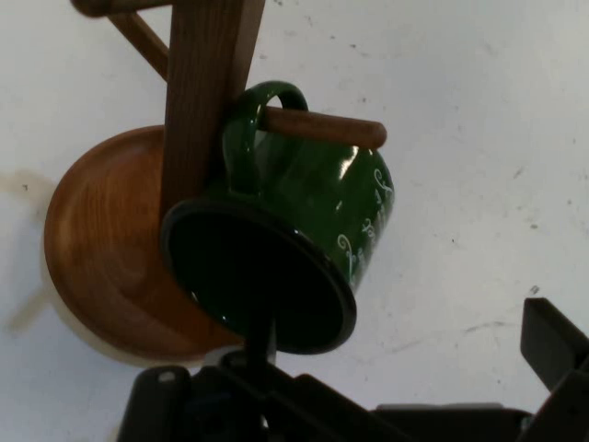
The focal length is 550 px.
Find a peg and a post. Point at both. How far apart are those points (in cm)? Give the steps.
Peg: pixel (322, 127), depth ≈ 19.3 cm
Post: pixel (207, 92), depth ≈ 19.7 cm
Gap in the image plane ≈ 4.2 cm
Depth gap = 19.7 - 19.3 = 0.4 cm
Total distance = √(gap in the image plane² + depth gap²) = √(4.2² + 0.4²) = 4.2 cm
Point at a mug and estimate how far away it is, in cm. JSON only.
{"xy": [304, 239], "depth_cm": 20.3}
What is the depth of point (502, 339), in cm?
35.7
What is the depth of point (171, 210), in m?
0.229
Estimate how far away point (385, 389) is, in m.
0.324
